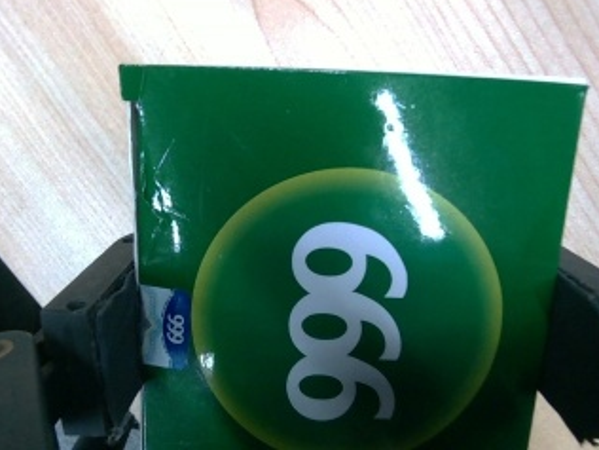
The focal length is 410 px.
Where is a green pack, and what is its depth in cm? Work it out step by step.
Location: (351, 194)
Endpoints: (138, 257), (557, 259)
Apparent size = sqrt((557 - 138)^2 + (259 - 257)^2) = 419 px
True size: about 7.4 cm
Distance = focal length * true size / apparent size = 410 * 7.4 / 419 = 7.2 cm
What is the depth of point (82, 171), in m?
0.15
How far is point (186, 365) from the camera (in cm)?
7.6
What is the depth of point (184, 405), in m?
0.08
